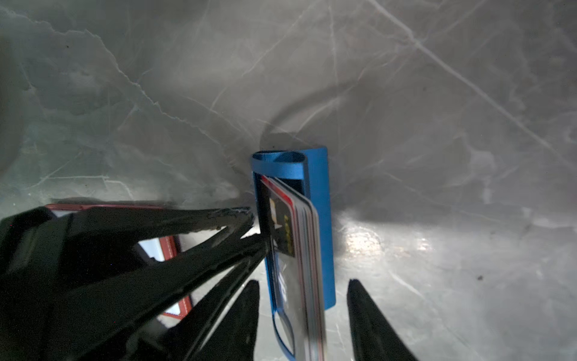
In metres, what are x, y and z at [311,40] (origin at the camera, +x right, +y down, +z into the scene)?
(0.008, -0.070, 0.112)

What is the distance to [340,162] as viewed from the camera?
4.82 inches

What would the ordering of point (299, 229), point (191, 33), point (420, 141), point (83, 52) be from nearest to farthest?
point (299, 229), point (420, 141), point (191, 33), point (83, 52)

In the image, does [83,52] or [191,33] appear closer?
[191,33]

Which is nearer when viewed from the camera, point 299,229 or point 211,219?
point 299,229

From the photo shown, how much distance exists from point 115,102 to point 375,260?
222mm

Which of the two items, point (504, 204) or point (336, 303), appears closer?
point (504, 204)

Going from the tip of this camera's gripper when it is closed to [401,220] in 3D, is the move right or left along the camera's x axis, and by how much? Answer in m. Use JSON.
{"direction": "right", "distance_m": 0.061}

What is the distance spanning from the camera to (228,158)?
143mm

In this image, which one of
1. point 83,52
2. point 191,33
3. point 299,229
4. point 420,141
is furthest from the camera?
point 83,52

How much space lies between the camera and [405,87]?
0.10 meters

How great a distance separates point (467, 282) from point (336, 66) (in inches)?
5.42

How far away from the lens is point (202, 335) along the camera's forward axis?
88 mm

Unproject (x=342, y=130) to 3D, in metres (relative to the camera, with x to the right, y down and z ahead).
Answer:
(0.027, -0.025, 0.118)

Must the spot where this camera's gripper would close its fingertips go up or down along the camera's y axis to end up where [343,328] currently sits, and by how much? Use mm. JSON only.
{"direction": "down", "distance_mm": 54}

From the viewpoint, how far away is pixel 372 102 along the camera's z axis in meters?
0.11

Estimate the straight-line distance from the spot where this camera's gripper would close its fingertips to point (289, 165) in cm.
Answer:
5.6

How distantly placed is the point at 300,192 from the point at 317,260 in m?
0.03

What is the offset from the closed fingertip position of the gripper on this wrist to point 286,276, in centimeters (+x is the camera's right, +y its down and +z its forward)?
(-0.6, -0.3, 0.8)

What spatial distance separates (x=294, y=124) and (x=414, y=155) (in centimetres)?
7.0

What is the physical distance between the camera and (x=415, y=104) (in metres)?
0.10

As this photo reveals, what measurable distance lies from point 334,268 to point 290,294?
0.05 m

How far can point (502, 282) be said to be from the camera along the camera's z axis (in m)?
0.11

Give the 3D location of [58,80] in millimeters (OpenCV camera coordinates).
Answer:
(-200, -74, 169)

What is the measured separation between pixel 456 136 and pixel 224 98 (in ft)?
0.45

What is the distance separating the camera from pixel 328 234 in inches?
4.98

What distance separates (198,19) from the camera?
12.6 cm
